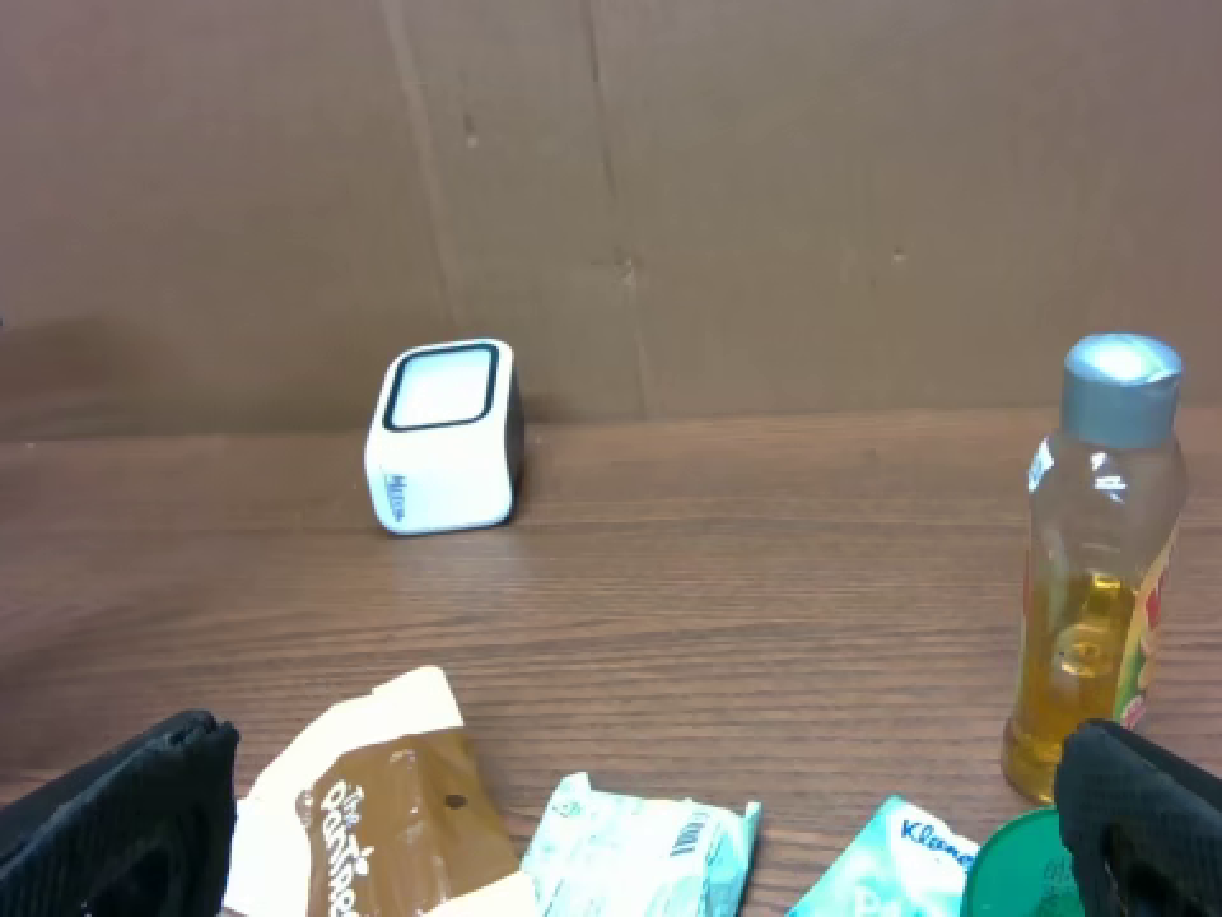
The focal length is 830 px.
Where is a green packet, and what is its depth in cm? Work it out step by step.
Location: (630, 857)
Edges: (532, 838), (748, 876)
Size in pixels = √((748 - 532)² + (876 - 838)²) = 219 px
Actual size ≈ 7.4 cm
Distance = focal length · actual size / size in pixels = 830 · 7.4 / 219 = 28.0 cm
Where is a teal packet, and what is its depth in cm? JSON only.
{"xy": [894, 877], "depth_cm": 24.5}
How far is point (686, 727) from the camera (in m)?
0.35
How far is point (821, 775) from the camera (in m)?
0.32
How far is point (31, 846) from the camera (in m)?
0.07
